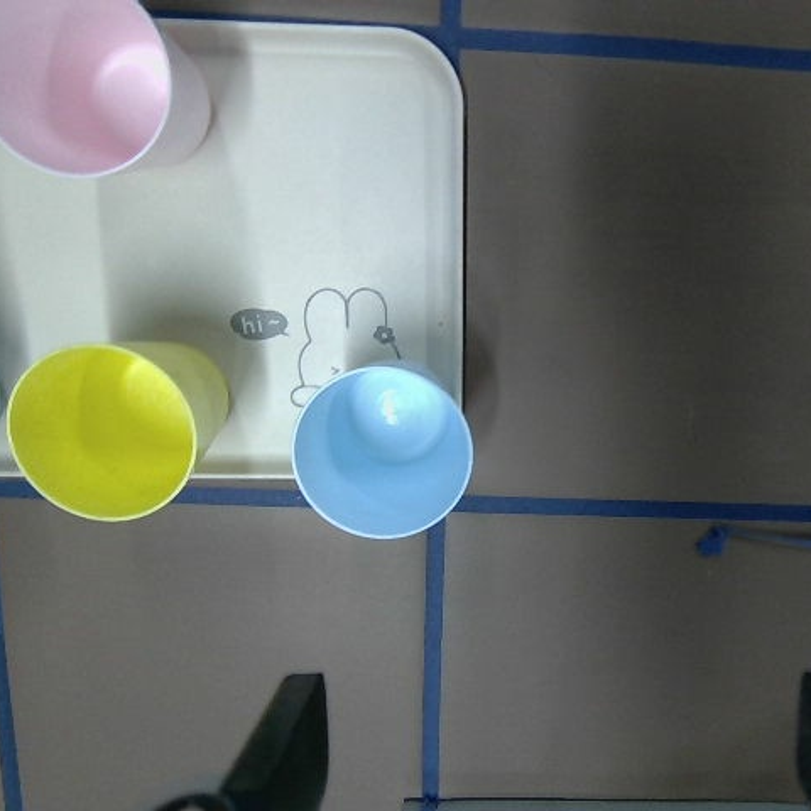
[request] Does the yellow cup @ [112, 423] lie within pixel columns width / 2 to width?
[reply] no
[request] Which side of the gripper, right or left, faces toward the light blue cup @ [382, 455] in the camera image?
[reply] left
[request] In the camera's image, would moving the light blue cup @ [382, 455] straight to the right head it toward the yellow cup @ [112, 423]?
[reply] no
